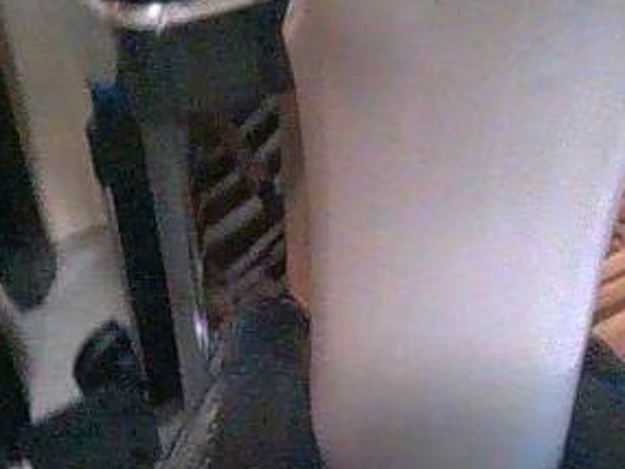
**Depth comparison between the surface at x=621, y=158 and the surface at x=244, y=25: which is farther?
A) the surface at x=244, y=25
B) the surface at x=621, y=158**
A

**Can you tell if the surface at x=99, y=97 is more than 300 millimeters away from the camera?
A) Yes
B) No**
A

**i need the depth for the surface at x=27, y=445
A) 4455 millimeters
B) 9429 millimeters
C) 995 millimeters
D) 2105 millimeters**
C

**Estimate the camera's range to the surface at x=358, y=277.
A) 15 millimeters
B) 30 millimeters
C) 62 millimeters
D) 7 millimeters**
C

**which one closer to camera, the surface at x=358, y=413 or the surface at x=174, y=86?
A) the surface at x=174, y=86
B) the surface at x=358, y=413**
B

**Say how far the surface at x=358, y=277 is from the surface at x=99, y=97.
A) 1833 millimeters
B) 906 millimeters
C) 3710 millimeters
D) 448 millimeters**
D

**What's the straight distance from the surface at x=27, y=445 over to the surface at x=244, y=25?
A) 695 millimeters
B) 463 millimeters**
A

**Measure how far the surface at x=358, y=413 and the surface at x=174, y=86 are from each other.
A) 1036 millimeters
B) 652 millimeters
C) 411 millimeters**
C

